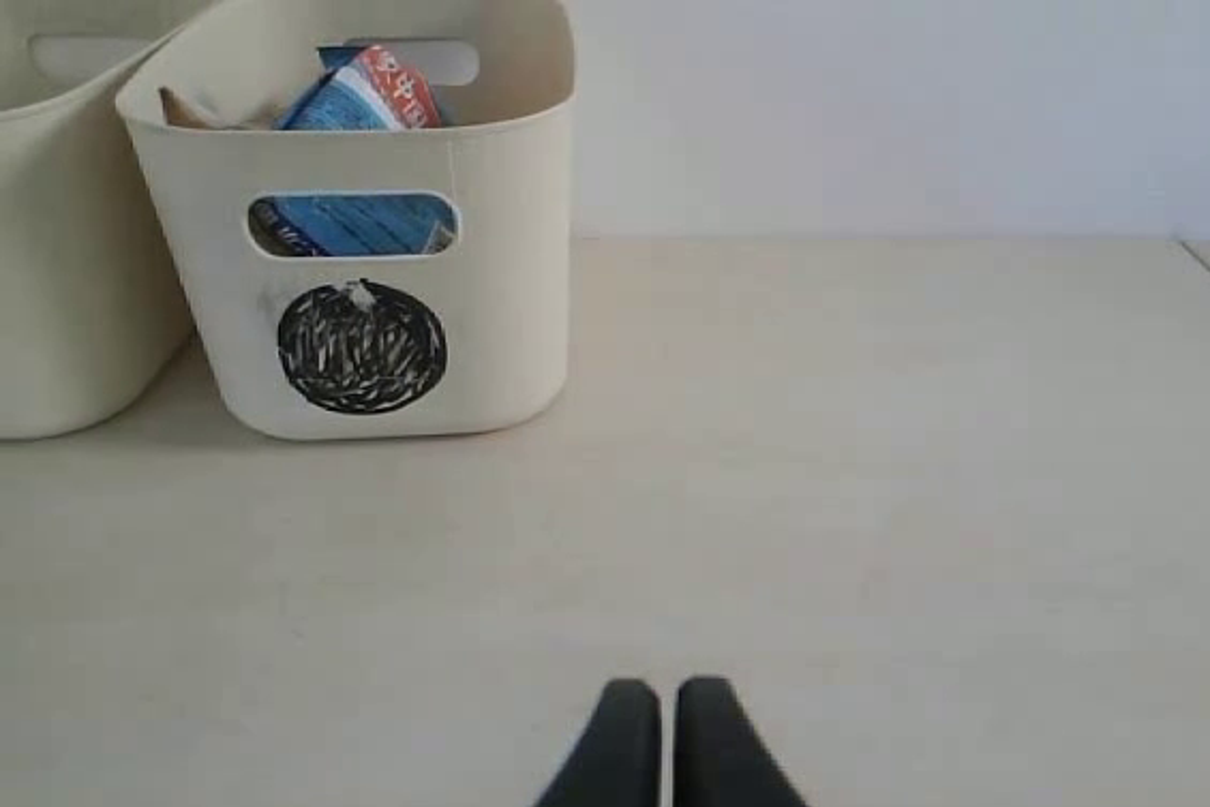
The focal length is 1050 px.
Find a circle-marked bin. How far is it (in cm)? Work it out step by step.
Position in the image: (474, 311)
Edge pixels: (163, 219), (568, 219)
Size in pixels = 568 - 163 = 405 px
True size ≈ 15.6 cm
Distance from the camera = focal length * true size / size in pixels = 1050 * 15.6 / 405 = 40.4 cm
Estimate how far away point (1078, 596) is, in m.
0.40
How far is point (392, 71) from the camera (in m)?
0.46
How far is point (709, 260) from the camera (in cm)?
64.4
